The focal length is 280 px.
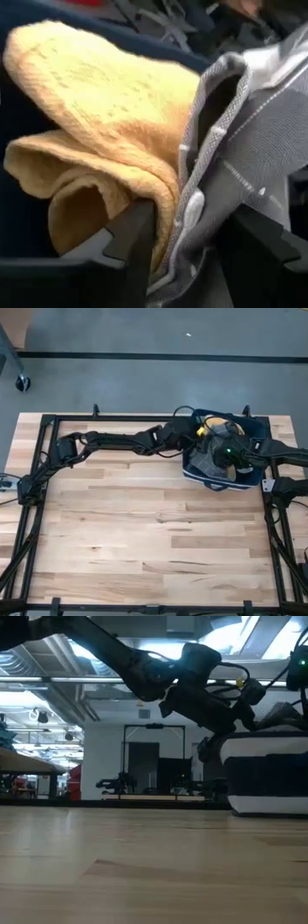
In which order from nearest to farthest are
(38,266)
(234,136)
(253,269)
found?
(38,266) < (253,269) < (234,136)

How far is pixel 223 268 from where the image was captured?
9.1cm

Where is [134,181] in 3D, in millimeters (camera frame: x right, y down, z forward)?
(-7, 9, 96)

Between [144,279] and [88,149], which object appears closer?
[144,279]

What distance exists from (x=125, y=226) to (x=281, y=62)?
71mm

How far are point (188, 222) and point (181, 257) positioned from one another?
0.045 ft

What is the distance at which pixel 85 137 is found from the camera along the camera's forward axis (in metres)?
0.107

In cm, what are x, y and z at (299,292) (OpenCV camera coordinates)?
(2.7, 2.6, 5.1)

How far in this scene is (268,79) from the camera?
9.0 cm

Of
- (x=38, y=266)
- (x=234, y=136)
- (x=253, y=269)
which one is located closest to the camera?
(x=38, y=266)

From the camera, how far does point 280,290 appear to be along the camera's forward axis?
57 mm

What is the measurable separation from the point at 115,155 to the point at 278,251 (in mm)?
64

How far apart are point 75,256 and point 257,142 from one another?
63mm

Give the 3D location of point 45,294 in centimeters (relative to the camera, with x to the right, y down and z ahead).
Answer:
(-1.4, 1.9, 3.6)

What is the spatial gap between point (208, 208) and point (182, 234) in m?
0.012

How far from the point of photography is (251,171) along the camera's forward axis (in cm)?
8.7

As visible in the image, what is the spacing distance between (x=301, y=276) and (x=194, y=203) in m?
0.039

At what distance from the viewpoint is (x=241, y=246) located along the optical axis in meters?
0.076

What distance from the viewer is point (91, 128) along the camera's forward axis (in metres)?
0.108

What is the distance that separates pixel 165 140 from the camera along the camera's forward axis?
4.53 inches

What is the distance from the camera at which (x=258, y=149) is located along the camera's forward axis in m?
0.087

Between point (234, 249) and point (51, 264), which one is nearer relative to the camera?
point (51, 264)

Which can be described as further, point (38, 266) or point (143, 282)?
point (143, 282)
